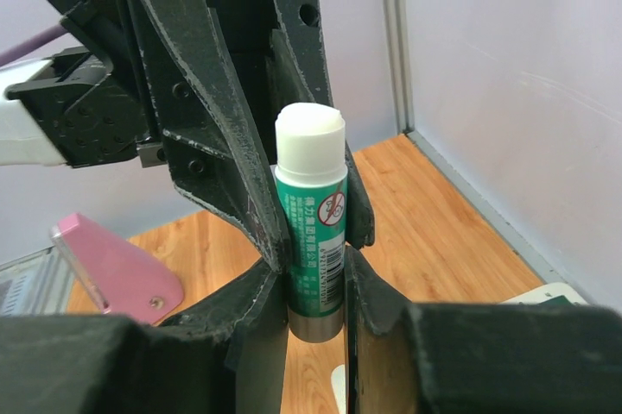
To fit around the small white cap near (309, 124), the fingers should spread 1.7 cm.
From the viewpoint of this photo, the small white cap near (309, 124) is 8.8 cm away.
